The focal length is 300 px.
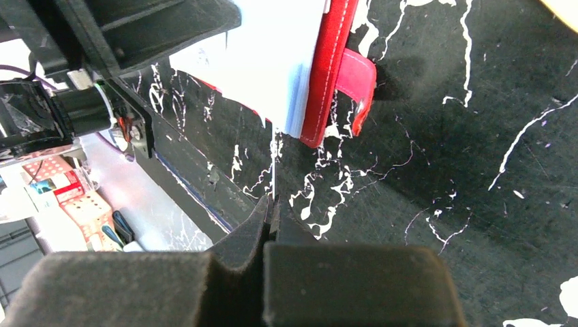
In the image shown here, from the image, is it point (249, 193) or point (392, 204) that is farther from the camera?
point (249, 193)

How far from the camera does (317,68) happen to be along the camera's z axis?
161 mm

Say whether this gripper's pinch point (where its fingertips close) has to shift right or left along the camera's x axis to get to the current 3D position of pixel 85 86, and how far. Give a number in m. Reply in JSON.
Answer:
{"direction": "left", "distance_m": 0.085}

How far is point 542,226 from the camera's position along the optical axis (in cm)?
12.2

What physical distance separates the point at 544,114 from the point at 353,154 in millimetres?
87

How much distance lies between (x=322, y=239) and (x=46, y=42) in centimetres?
19.2

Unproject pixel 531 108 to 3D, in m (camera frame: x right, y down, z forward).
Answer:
(0.091, -0.022, 0.109)

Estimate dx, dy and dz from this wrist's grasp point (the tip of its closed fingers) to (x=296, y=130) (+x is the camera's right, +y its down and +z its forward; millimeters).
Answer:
(12, -40, 34)

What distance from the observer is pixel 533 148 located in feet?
0.373

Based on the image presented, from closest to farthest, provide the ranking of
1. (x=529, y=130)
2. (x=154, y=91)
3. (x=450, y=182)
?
(x=529, y=130) < (x=450, y=182) < (x=154, y=91)

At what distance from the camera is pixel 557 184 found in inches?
4.45

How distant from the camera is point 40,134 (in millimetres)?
322

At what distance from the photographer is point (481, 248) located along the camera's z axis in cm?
14.3

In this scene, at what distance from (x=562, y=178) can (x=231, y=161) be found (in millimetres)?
218

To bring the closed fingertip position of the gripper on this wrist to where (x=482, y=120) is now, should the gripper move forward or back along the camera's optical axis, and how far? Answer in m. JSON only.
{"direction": "back", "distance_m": 0.028}

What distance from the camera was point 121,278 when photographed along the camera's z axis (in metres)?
0.031

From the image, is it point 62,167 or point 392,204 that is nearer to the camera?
point 392,204

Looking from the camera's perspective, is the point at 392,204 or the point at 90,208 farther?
the point at 90,208

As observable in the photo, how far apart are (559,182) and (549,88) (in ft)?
0.120

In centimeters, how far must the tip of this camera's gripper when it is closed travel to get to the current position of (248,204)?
13.1

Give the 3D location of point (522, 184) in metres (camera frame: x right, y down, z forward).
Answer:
(0.096, 0.007, 0.121)

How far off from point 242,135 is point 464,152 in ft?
0.523

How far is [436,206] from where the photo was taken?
150 millimetres

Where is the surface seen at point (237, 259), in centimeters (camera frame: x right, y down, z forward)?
(-1.2, 2.2, 6.9)

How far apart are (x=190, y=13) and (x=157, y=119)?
20.6 cm

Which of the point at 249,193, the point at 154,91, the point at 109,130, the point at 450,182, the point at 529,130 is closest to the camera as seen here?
the point at 529,130

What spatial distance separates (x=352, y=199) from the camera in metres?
0.186
